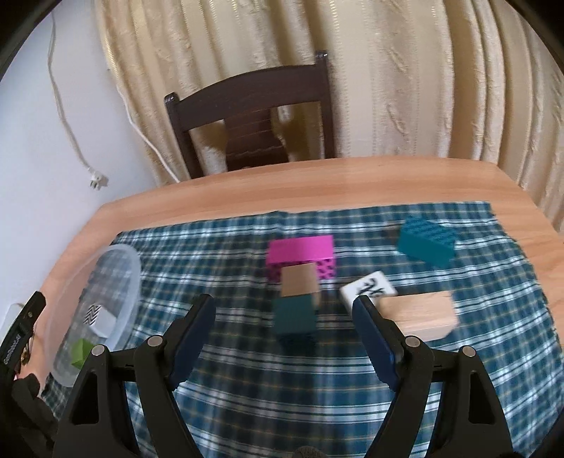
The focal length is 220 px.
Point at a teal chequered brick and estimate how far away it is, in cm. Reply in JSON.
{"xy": [425, 240], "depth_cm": 17.0}
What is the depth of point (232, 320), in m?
0.178
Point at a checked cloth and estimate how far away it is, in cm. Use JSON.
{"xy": [249, 400], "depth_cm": 12.5}
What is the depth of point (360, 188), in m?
0.299
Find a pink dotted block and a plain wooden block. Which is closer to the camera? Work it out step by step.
Pink dotted block: pixel (302, 250), depth ≈ 19.0 cm
Plain wooden block: pixel (298, 279), depth ≈ 16.7 cm
Depths: 16.7 < 19.0
Answer: plain wooden block
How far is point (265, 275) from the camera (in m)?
0.210
